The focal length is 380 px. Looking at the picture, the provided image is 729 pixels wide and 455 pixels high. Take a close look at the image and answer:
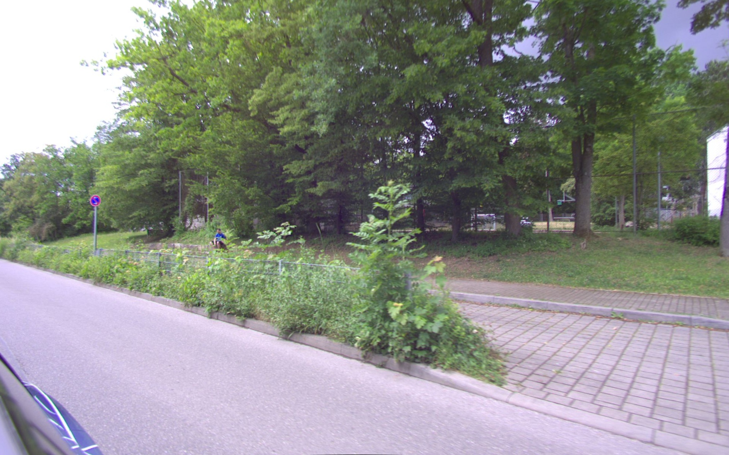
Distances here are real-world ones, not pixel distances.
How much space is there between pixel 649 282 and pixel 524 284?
8.38 feet

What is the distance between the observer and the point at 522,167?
1072 centimetres

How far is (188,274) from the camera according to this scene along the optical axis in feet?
25.2

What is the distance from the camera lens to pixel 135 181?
25632mm

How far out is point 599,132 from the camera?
1276cm

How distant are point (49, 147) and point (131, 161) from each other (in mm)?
46412

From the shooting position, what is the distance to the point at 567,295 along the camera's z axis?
7.51m

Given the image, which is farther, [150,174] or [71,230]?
[71,230]

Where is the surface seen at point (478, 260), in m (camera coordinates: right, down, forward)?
(3.64, 1.01, 11.58)

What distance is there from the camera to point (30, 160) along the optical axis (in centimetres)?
5761

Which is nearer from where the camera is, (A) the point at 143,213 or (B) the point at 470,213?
(B) the point at 470,213

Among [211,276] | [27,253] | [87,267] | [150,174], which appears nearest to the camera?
[211,276]

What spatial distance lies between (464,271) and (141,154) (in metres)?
24.1

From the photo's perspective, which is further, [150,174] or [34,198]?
[34,198]

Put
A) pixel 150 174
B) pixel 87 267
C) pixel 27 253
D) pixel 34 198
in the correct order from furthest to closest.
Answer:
pixel 34 198 → pixel 150 174 → pixel 27 253 → pixel 87 267

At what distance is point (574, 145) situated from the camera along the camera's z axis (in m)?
13.3

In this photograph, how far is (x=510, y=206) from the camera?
42.4 ft

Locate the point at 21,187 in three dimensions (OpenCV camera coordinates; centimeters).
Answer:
(-5334, -599, 5995)

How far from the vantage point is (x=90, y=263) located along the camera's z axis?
1224cm

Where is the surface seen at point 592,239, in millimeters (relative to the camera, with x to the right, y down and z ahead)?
(7768, 427, 12581)

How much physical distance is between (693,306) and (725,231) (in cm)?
831

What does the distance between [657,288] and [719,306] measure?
1.71m

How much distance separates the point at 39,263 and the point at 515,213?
66.6 ft
